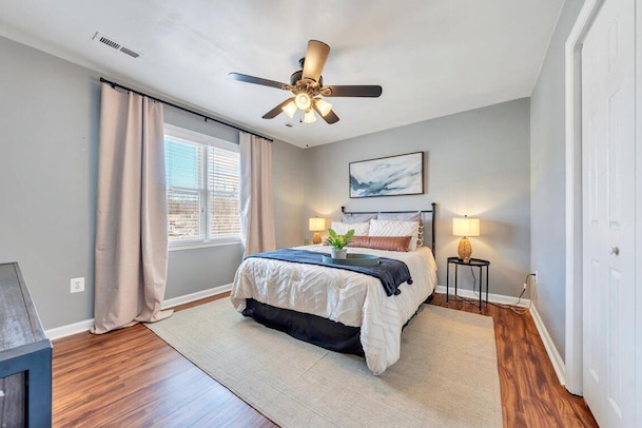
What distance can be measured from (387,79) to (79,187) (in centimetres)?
325

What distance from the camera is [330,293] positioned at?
1992mm

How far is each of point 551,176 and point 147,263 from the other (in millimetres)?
3892

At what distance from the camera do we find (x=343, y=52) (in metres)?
2.22

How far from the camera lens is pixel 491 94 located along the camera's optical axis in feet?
9.76

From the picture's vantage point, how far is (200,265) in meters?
3.44

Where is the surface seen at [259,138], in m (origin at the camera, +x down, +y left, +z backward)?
(-1.22, 0.99, -4.07)

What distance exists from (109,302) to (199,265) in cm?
105

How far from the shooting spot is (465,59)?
234cm

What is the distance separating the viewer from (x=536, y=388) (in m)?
1.59

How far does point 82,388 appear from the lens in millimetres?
1636

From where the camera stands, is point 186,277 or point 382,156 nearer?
point 186,277

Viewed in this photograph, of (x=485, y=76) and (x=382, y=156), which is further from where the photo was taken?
(x=382, y=156)

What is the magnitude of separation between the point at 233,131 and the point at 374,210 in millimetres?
2558

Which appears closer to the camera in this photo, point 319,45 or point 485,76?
point 319,45

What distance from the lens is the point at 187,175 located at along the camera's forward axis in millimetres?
3327

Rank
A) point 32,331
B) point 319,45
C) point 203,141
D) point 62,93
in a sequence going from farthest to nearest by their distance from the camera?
1. point 203,141
2. point 62,93
3. point 319,45
4. point 32,331

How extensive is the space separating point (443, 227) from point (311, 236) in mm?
2435

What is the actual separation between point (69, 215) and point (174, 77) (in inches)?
66.7

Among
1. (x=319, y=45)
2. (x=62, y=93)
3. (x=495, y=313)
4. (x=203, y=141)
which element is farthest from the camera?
(x=203, y=141)

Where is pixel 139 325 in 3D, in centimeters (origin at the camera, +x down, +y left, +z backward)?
(115, 187, -258)

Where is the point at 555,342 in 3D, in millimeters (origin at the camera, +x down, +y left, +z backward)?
(971, -1772, -1889)

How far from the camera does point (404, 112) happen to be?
3467 millimetres
